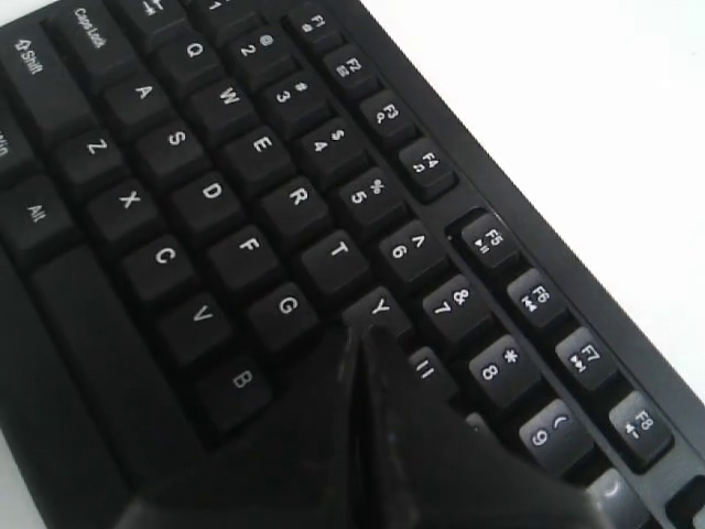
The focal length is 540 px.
Is pixel column 231, row 23 farther from the camera than pixel column 195, row 287?
Yes.
How much distance lies between the keyboard at column 209, row 197 and pixel column 510, row 347, point to point (centimetres)? Round it. Just the number.
9
Pixel column 585, row 129 vs pixel column 15, row 473: is the first one nearer the camera?
No.
Give me the direct distance from pixel column 628, row 444 to pixel column 231, row 23. Use centimetres. Round it. Just the number.
16
How far back from the lens is the keyboard at column 209, row 197 (centimetres)? Round it. Just the number.
15
distance camera pixel column 510, row 347
Use centimetres. Round it. Just the number.
14
Find the distance between pixel column 411, row 331 and the camera. Use centimetres. Round it. Just the number.
14
Depth estimate for pixel column 628, row 444, please. Use centimetres. Round it. Just the number.
13
